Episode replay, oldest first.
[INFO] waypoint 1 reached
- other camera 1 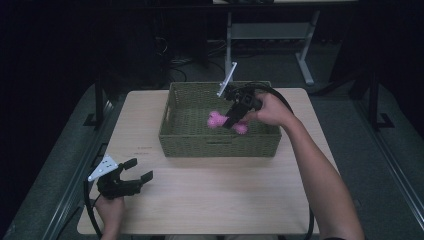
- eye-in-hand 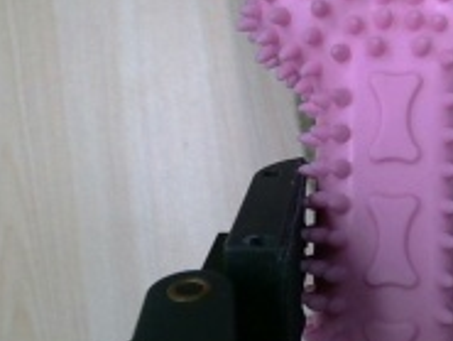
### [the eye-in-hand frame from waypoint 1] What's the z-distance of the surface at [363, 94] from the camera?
7.2cm

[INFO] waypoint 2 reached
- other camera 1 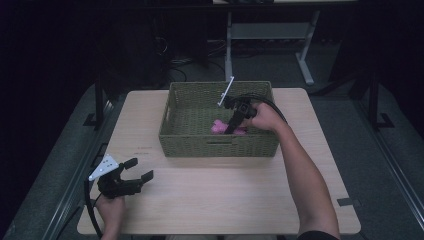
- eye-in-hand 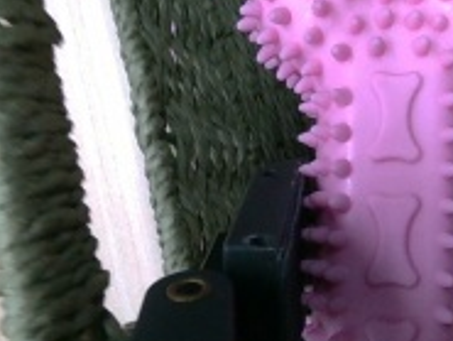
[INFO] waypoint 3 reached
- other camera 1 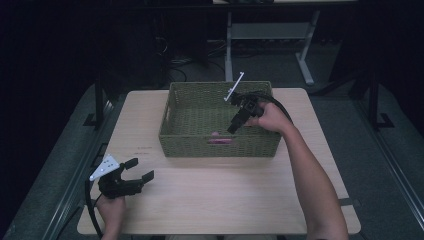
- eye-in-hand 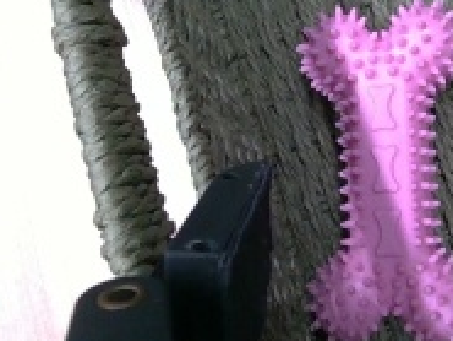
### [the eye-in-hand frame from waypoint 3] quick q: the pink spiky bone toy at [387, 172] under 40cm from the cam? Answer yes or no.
Yes

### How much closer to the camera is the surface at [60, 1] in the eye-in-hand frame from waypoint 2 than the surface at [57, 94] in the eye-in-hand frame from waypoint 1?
8.4cm

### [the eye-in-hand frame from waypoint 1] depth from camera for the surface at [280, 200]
7.9cm

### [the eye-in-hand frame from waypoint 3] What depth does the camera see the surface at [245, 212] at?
8.4cm

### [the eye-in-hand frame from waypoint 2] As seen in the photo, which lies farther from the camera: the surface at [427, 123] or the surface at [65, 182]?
The surface at [65, 182]

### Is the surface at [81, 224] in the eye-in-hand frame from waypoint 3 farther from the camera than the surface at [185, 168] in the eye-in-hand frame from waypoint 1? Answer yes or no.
No

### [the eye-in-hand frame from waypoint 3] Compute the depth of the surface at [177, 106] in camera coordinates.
15.2cm

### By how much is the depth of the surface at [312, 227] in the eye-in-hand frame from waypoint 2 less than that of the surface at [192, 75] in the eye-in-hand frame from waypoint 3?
8.1cm

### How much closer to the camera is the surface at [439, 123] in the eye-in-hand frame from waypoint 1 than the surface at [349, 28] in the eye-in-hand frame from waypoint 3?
10.6cm

